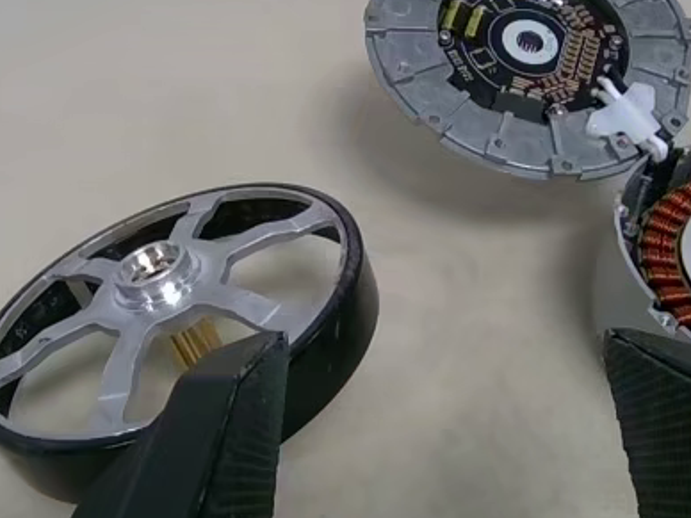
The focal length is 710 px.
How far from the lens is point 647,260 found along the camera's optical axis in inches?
5.97

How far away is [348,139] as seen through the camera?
0.208 meters

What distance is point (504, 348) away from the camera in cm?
15.6

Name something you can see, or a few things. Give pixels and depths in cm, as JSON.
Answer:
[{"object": "spoked rotor", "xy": [162, 328], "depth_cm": 13.8}]

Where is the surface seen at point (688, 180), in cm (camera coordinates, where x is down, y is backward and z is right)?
(-1.9, -17.2, 8.5)

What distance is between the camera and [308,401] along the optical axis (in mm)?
129

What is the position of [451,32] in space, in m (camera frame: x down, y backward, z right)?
(-0.059, -0.187, 0.028)

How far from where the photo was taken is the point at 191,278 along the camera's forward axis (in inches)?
5.67

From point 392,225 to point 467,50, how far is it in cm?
5.0

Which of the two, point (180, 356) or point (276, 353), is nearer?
point (276, 353)

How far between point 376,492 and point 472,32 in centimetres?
12.1

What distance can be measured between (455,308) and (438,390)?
23 millimetres

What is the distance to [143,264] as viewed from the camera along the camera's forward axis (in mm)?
146

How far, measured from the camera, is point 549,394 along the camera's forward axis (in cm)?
14.8

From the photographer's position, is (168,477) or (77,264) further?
(77,264)

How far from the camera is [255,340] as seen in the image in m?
0.102

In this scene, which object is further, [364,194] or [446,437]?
[364,194]

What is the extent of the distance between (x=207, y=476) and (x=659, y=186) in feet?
0.470
